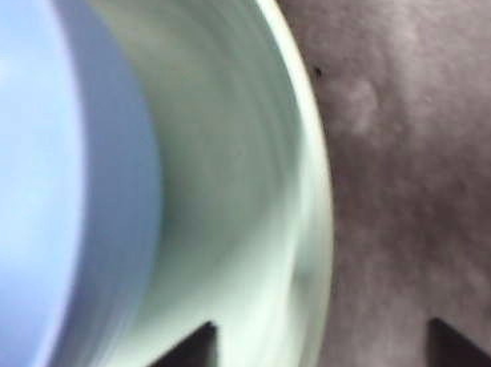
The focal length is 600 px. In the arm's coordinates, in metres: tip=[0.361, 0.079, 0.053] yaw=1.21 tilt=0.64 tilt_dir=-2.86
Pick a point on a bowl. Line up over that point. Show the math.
Bowl: at (23, 165)
Going straight down, the gripper lands at: (324, 340)
Gap right in the image ≈ -0.101 m
Gap up in the image ≈ 0.045 m
Image right, in the arm's axes = (cos(yaw), sin(yaw)) = (cos(1.21), sin(1.21)) = (0.353, 0.936)
Image up, in the arm's axes = (-sin(yaw), cos(yaw)) = (-0.936, 0.353)
Move = gap right × image right + gap up × image up = -0.101 × (0.353, 0.936) + 0.045 × (-0.936, 0.353) = (-0.078, -0.079) m
New position = tip + move = (0.361, 0.079) + (-0.078, -0.079) = (0.283, 0.000) m
Distance to move = √((-0.078)² + (-0.079)²) = 0.111 m
Already lined up (within 0.02 m)? 0.111 ≥ 0.02, so no
